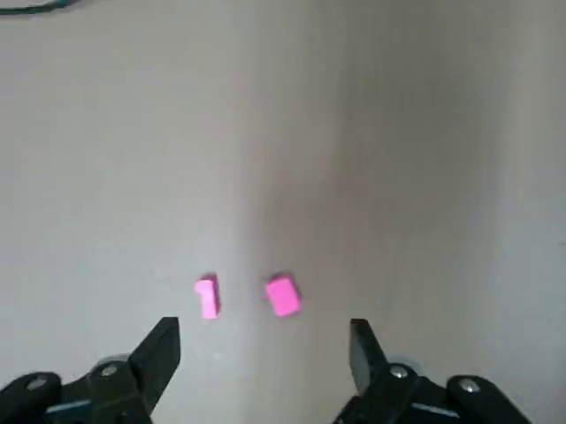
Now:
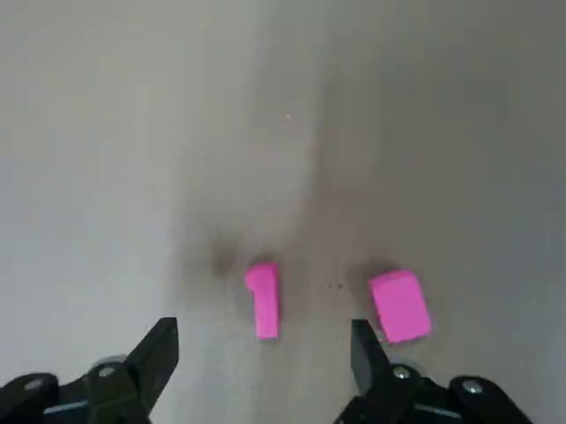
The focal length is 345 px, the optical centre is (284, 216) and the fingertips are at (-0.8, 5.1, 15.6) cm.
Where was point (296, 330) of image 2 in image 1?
[228, 314]
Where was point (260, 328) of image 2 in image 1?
[205, 314]
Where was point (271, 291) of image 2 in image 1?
[212, 293]
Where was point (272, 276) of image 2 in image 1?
[212, 284]
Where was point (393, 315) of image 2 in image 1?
[278, 301]
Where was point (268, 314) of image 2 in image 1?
[210, 306]
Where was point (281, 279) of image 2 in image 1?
[218, 285]
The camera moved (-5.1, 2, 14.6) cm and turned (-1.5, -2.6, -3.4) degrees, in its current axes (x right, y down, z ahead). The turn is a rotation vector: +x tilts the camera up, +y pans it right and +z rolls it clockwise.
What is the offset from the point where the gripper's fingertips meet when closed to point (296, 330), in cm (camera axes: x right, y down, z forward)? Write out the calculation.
In image 1: (228, 314)
Lens distortion: small
Without the rotation = (228, 314) rotated by (1.5, 2.6, 3.4) degrees = (239, 301)
Parallax in x = 239 - 296 = -57 px
Pixels from centre = 239 - 284 = -45 px
Depth = (focal length * move right - pixels from centre * move ahead) / parallax = (345 * (-5.1) - (-45) * 14.6) / (-57) = (-1759.5 - (-657)) / (-57) = -1102.5 / (-57) = 19.3 cm
Right of the camera = (x - centre x) * depth / focal length = (296 - 284) * 19.3 / 345 = 0.7 cm
Down from the camera = (y - centre y) * depth / focal length = (330 - 216) * 19.3 / 345 = 6.4 cm
From the fingertips = (right, down, depth) - fingertips = (0.7, 6.4, 19.3) - (-0.8, 5.1, 15.6) = (1.5, 1.3, 3.7) cm
Between the fingers? no
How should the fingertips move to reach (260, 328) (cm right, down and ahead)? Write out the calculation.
In image 1: (205, 314)
Lens distortion: small
Without the rotation = (205, 314) rotated by (1.5, 2.6, 3.4) degrees = (216, 299)
Parallax in x = 216 - 260 = -44 px
Pixels from centre = 216 - 284 = -68 px
Depth = (focal length * move right - pixels from centre * move ahead) / parallax = (345 * (-5.1) - (-68) * 14.6) / (-44) = (-1759.5 - (-992.8)) / (-44) = -766.7 / (-44) = 17.4 cm
Right of the camera = (x - centre x) * depth / focal length = (260 - 284) * 17.4 / 345 = -1.2 cm
Down from the camera = (y - centre y) * depth / focal length = (328 - 216) * 17.4 / 345 = 5.6 cm
From the fingertips = (right, down, depth) - fingertips = (-1.2, 5.6, 17.4) - (-0.8, 5.1, 15.6) = (-0.4, 0.5, 1.8) cm
Between the fingers? no
